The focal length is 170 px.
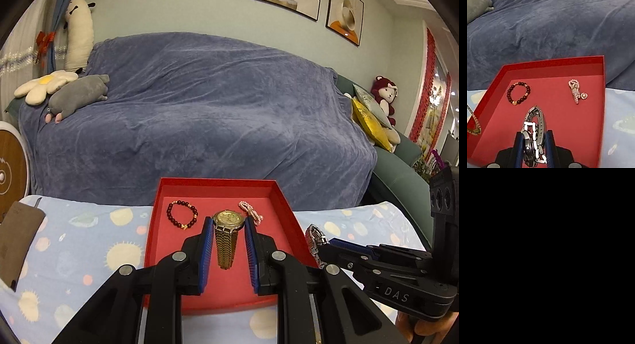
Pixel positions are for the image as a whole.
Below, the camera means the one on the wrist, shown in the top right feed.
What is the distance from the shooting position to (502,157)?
3.32 inches

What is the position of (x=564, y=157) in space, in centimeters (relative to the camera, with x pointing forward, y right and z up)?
(8.5, 0.8, -4.1)

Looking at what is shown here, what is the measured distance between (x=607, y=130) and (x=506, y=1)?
1153 millimetres

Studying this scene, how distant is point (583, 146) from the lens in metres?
0.240

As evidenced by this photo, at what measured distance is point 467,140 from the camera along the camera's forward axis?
0.887ft

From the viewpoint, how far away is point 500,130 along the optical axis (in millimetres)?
308

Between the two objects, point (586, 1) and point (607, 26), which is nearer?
point (607, 26)

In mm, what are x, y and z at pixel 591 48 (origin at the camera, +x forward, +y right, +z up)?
(674, 173, 151)

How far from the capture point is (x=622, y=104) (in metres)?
0.274

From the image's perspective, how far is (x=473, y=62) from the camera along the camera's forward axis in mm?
930

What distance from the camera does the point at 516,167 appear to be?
0.075 m

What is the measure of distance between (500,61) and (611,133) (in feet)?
2.504

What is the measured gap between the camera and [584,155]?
227mm

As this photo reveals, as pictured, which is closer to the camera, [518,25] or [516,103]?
[516,103]

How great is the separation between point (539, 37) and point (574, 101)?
0.494 m

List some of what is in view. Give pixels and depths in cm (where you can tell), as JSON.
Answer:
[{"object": "red tray", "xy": [598, 112], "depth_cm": 27.8}, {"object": "silver watch", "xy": [533, 133]}, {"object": "bead bracelet", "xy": [519, 93]}]

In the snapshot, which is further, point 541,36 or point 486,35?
point 486,35

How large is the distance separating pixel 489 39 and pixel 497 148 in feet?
2.271
